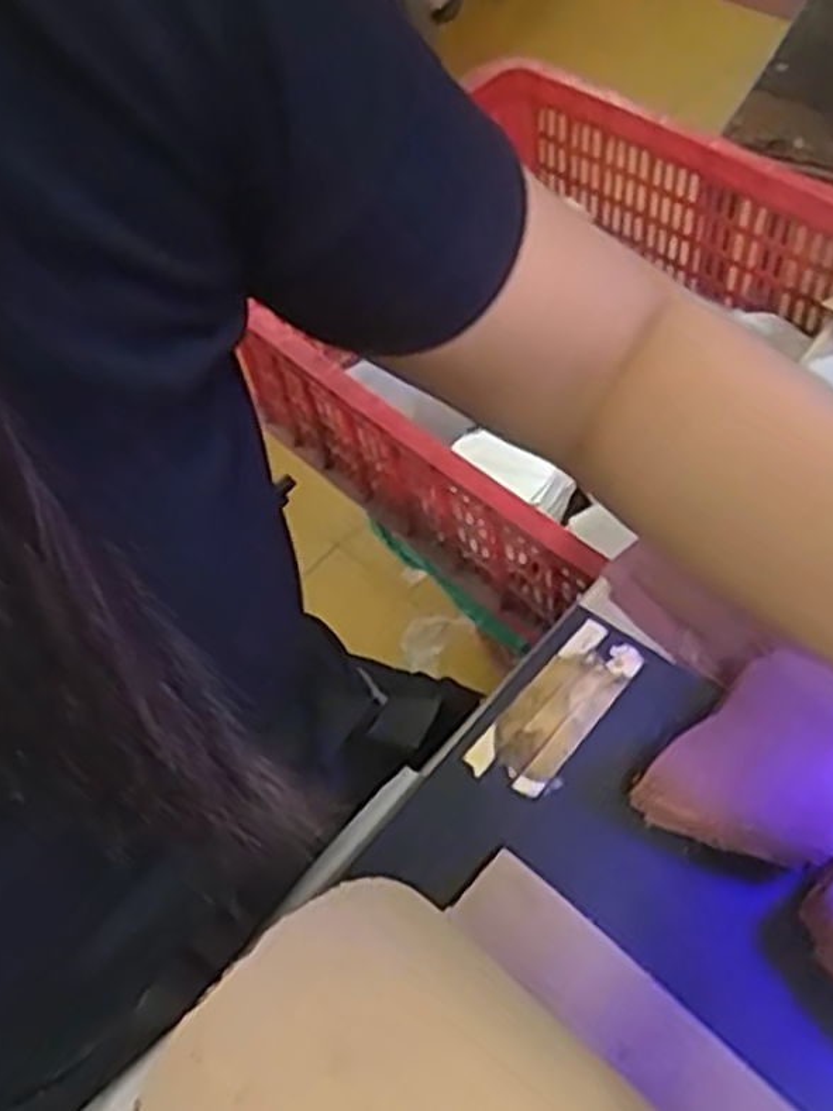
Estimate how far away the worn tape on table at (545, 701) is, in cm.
41.8
